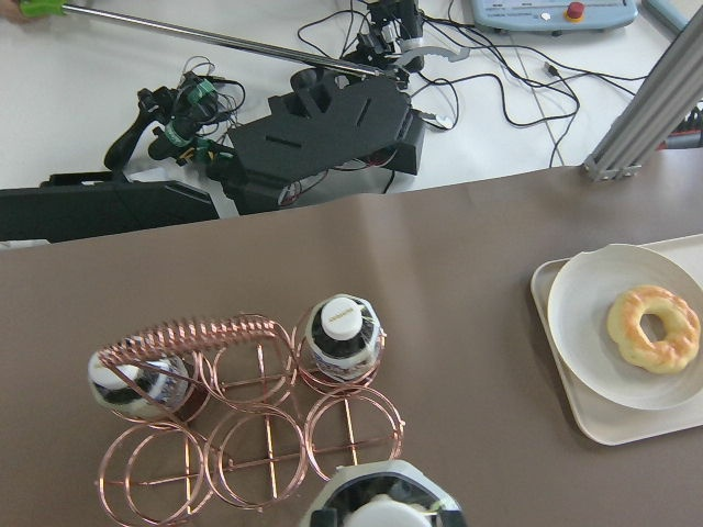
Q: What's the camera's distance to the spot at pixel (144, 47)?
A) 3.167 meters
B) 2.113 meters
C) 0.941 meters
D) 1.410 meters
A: C
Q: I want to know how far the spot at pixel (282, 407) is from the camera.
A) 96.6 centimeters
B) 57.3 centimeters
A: B
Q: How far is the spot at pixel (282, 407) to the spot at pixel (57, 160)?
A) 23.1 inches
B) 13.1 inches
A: A
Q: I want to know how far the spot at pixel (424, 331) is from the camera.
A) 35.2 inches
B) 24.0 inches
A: B
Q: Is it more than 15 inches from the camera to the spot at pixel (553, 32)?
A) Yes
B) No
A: A
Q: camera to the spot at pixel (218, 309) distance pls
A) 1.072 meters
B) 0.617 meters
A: B
